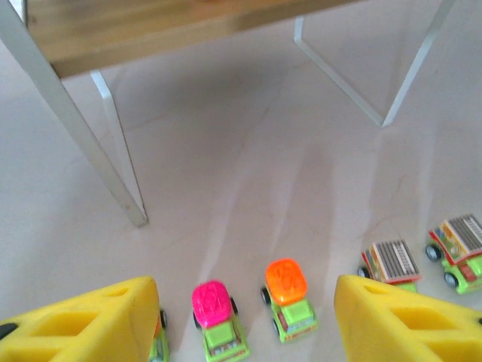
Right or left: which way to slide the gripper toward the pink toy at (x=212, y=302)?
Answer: Left.
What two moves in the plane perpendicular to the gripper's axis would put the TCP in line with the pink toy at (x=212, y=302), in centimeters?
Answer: Left 2 cm; down 9 cm.
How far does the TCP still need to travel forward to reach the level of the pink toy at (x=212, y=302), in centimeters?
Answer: 7 cm.
